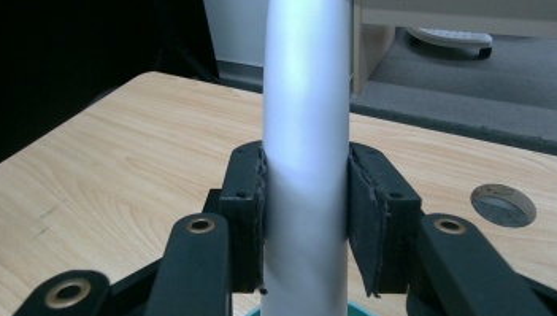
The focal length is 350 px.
**Nearer to camera: the spot at (307, 118), or pixel (437, 86)?**
The spot at (307, 118).

**what depth is pixel (541, 161) at
(Unit: cm)**
Approx. 34 cm.

**From this vantage point, how far off is pixel (222, 96) in cm?**
Approx. 50 cm.

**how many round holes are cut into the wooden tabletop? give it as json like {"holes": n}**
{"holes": 1}

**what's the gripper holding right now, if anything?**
It's holding a smooth, pale white cylinder upright between its fingers.

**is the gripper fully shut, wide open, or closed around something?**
It's closed around something, with a finger pressed against each side.

**If I'm looking through this camera, how far away is pixel (518, 158) in cm?**
Approx. 34 cm.

